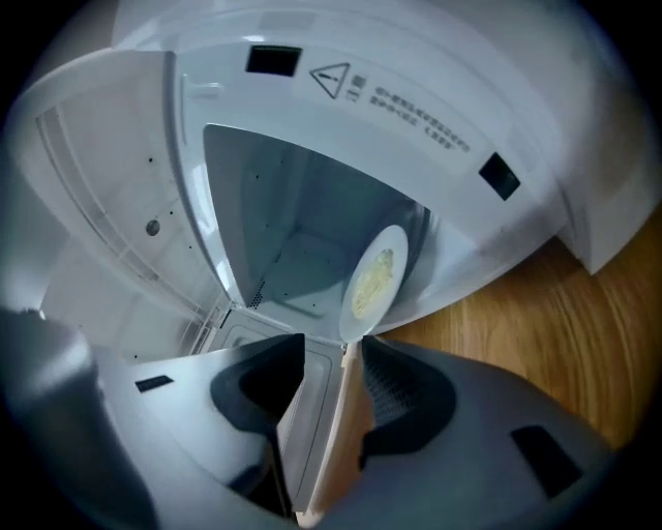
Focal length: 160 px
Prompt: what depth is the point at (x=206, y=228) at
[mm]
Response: 128

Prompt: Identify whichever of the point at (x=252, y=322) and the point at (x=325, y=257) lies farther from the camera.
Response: point at (x=325, y=257)

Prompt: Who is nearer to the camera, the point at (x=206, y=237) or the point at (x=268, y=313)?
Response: point at (x=206, y=237)

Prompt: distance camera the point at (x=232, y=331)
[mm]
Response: 235

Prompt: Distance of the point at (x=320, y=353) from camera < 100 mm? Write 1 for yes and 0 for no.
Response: 0

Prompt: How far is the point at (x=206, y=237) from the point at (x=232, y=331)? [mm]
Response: 183

